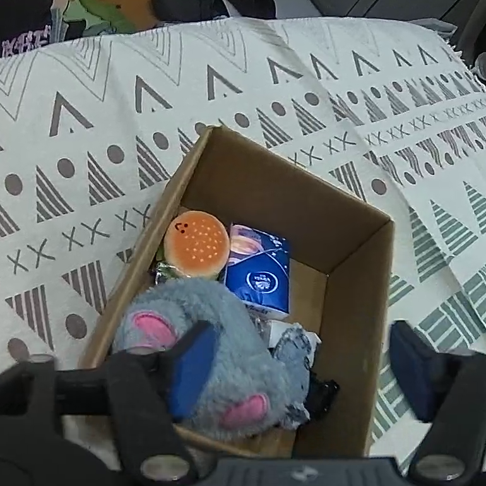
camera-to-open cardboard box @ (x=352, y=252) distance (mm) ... 379
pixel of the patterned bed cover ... (x=57, y=149)
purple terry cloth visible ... False
